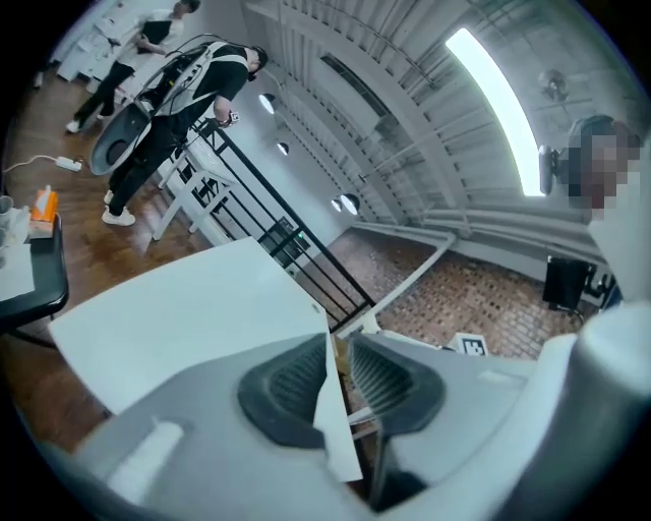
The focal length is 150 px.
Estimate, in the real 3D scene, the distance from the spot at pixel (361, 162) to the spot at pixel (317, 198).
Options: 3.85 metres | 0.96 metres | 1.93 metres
1.93 metres
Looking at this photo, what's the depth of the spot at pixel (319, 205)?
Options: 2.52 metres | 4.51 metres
4.51 metres
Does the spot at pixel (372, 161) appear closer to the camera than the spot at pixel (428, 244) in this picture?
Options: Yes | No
No
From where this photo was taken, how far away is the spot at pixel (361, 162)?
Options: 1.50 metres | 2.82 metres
2.82 metres
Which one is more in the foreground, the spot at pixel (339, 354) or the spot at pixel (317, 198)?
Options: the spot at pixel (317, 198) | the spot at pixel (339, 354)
the spot at pixel (339, 354)
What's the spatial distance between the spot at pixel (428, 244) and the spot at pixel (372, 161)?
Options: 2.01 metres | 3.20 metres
2.01 metres
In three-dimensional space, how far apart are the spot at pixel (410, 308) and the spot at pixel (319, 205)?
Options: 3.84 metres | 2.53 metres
3.84 metres
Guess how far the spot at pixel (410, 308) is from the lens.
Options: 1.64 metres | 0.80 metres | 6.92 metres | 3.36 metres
1.64 metres
